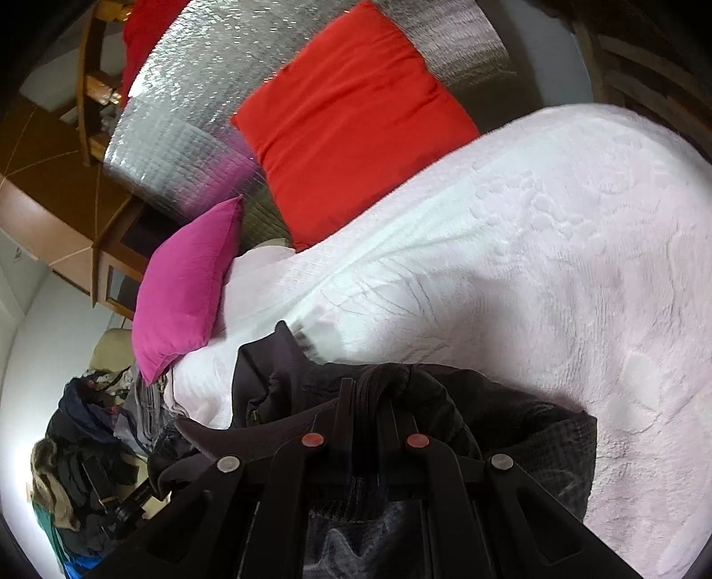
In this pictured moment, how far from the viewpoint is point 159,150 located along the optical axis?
480 mm

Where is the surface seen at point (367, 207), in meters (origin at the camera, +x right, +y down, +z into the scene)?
(0.009, -0.164, 0.405)

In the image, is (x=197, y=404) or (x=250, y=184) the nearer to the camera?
(x=197, y=404)

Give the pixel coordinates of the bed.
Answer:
(534,245)

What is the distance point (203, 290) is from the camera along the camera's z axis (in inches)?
16.22

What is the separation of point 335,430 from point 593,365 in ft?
0.53

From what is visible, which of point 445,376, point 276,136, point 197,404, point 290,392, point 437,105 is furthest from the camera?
point 197,404

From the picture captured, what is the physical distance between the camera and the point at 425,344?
0.734 ft

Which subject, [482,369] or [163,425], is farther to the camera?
[163,425]

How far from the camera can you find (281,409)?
270mm

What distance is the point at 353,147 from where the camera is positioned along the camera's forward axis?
0.37m

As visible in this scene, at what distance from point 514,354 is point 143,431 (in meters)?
0.80

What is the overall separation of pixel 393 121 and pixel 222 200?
558 millimetres

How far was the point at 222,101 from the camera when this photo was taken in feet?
1.36

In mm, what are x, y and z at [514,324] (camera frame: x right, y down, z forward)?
(113, 8, 179)

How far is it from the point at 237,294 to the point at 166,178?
0.51 metres

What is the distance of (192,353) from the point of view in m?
0.47

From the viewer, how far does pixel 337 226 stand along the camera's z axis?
43.6 cm
